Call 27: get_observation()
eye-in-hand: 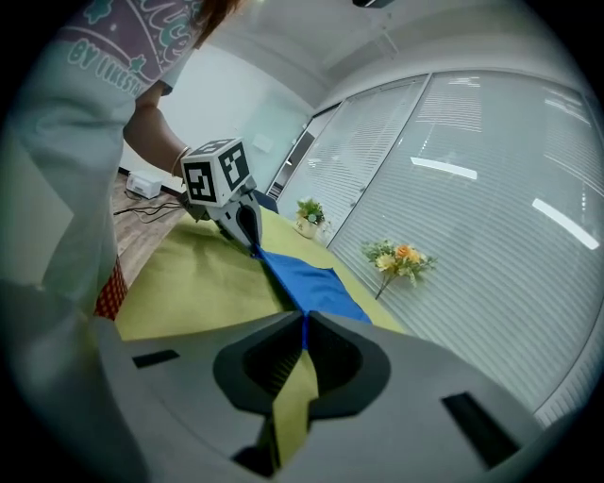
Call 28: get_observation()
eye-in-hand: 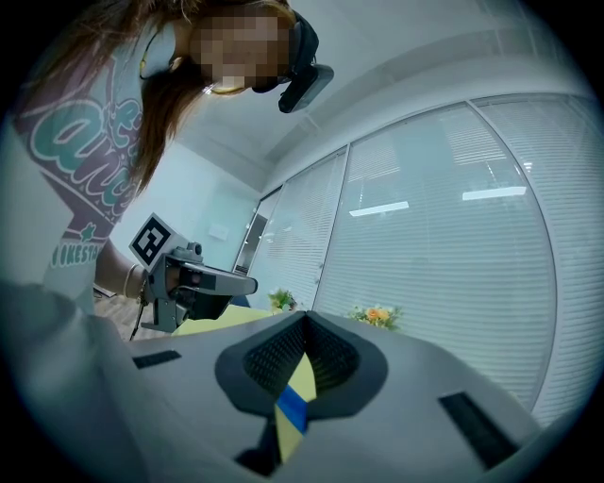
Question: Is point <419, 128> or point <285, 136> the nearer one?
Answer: point <419, 128>

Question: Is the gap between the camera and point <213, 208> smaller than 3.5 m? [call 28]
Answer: yes

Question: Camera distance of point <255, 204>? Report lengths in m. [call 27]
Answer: 0.268

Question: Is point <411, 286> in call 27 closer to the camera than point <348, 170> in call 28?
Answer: yes

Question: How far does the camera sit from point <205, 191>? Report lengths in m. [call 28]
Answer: 2.082

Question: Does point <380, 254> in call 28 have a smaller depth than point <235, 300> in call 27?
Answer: no

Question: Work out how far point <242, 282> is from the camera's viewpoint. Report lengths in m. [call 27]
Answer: 0.205

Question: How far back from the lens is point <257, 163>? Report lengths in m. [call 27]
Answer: 2.084

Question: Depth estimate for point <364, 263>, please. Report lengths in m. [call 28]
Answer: 0.660

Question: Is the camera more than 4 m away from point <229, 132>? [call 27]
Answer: no

